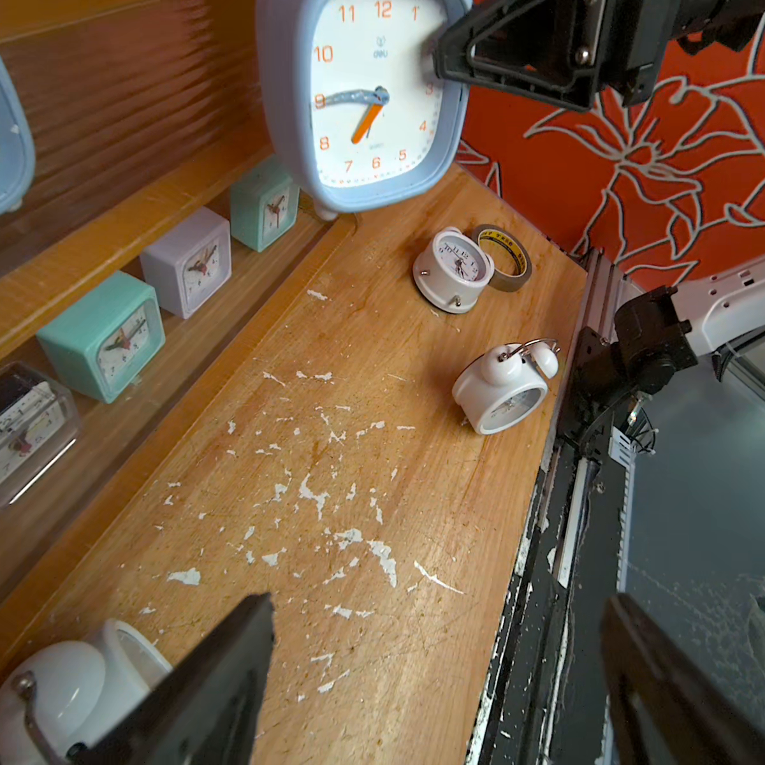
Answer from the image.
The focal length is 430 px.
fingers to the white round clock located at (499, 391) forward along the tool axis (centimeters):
27.2
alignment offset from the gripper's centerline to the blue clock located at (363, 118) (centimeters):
left: 3.4 / up: 9.6
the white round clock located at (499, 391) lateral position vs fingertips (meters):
right: 0.061
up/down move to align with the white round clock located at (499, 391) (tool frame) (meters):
down: 0.101
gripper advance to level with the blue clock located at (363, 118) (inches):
7.3
